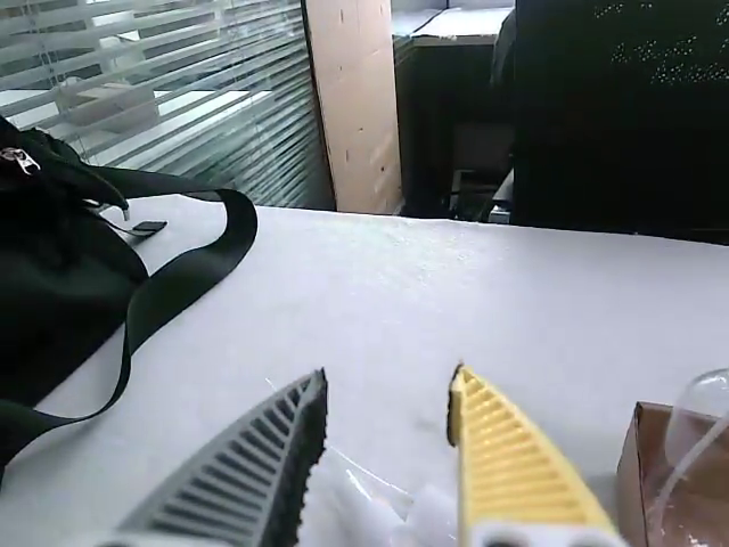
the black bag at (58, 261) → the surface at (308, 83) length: 71.4 cm
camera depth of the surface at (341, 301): 40.4 cm
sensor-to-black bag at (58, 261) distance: 37.6 cm
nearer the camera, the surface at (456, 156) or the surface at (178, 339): the surface at (178, 339)
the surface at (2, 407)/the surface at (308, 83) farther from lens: the surface at (308, 83)
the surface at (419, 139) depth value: 166.9 cm
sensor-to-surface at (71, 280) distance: 37.5 cm
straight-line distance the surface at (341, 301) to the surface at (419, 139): 136.1 cm
